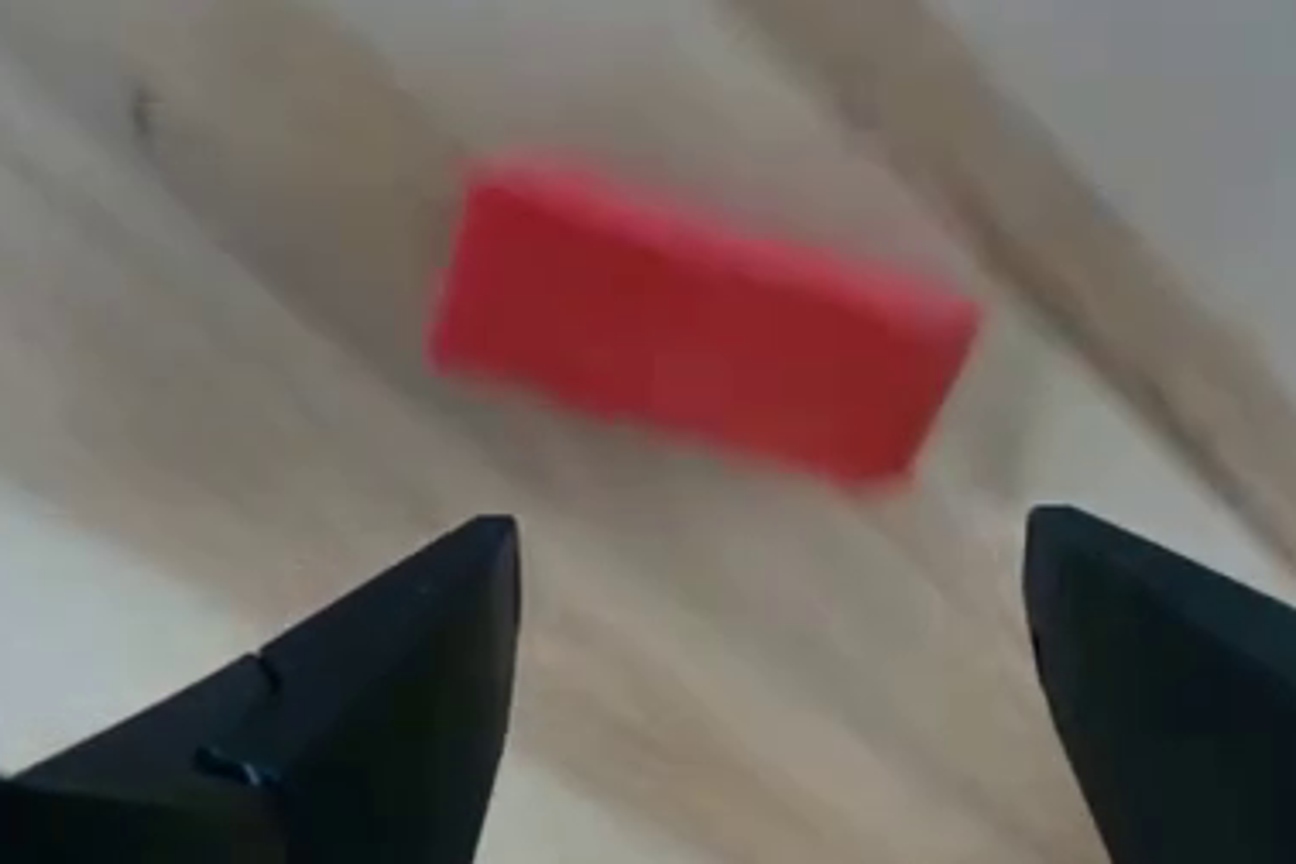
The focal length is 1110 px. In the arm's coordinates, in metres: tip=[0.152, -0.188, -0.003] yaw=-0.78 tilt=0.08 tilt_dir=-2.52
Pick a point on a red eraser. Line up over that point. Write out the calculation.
Red eraser: pixel (708, 324)
Spot straight below the gripper: (772, 513)
Gap right in the picture ≈ -0.006 m
Gap up in the picture ≈ 0.023 m
Picture right, in the arm's axes = (cos(yaw), sin(yaw)) = (cos(-0.78), sin(-0.78)) = (0.711, -0.703)
Picture up, in the arm's axes = (-sin(yaw), cos(yaw)) = (0.703, 0.711)
Move = gap right · picture right + gap up · picture up = -0.006 · (0.711, -0.703) + 0.023 · (0.703, 0.711) = (0.012, 0.021) m
New position = tip + move = (0.152, -0.188) + (0.012, 0.021) = (0.164, -0.167) m
Distance to move = √(0.012² + 0.021²) = 0.024 m
Lined up before moving (within 0.02 m)? 0.024 ≥ 0.02, so no
